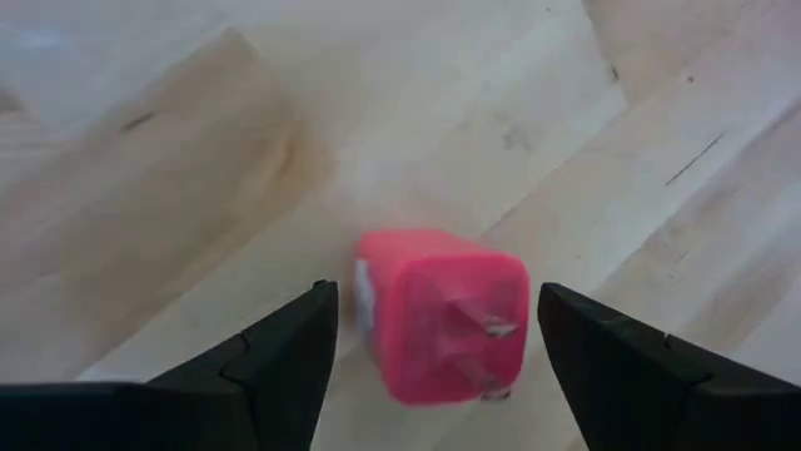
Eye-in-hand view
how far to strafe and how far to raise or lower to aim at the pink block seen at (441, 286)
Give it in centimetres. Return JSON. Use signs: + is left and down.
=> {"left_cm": 0.2, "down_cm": -1.3}
